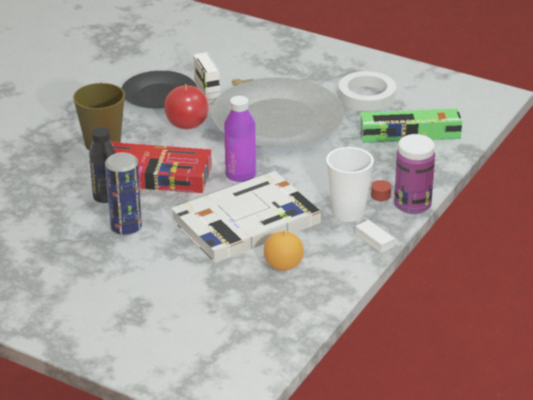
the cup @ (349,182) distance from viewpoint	2.4 m.
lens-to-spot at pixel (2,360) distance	3.5 m.
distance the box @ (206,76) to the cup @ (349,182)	0.5 m.
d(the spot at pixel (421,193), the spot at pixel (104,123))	0.6 m.
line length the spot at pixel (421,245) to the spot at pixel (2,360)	1.1 m.
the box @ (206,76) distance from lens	2.7 m.
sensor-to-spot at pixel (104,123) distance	2.6 m.
